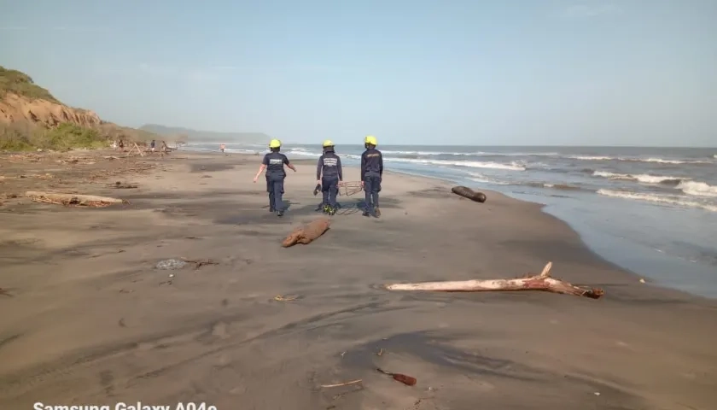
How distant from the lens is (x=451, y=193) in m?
16.4

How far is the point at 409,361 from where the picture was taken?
131 inches

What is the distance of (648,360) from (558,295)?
1630 millimetres

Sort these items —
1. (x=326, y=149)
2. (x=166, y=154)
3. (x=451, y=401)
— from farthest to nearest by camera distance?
(x=166, y=154) → (x=326, y=149) → (x=451, y=401)

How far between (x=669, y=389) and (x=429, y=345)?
6.35ft

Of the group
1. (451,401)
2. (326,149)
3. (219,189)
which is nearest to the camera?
(451,401)

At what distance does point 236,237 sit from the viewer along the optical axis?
7.46m

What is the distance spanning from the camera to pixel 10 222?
7.29 m

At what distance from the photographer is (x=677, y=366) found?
11.6ft

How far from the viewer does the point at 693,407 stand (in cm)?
290

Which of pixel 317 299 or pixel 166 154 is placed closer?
pixel 317 299

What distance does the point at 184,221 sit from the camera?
28.4 ft

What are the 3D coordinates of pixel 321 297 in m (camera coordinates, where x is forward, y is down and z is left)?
(4.79, 1.15, 0.46)

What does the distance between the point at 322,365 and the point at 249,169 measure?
23172 mm

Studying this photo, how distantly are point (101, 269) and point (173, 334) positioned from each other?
7.77 ft

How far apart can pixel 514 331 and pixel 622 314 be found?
173cm

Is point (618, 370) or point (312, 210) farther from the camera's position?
point (312, 210)

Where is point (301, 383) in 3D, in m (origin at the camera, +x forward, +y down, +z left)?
(2.93, 1.36, 0.43)

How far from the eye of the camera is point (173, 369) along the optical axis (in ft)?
9.98

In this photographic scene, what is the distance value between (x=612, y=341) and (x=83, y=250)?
7153 mm

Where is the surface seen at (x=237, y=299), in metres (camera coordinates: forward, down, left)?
(4.55, 1.11, 1.42)

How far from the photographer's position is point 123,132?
210 feet

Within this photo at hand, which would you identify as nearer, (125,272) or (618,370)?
(618,370)
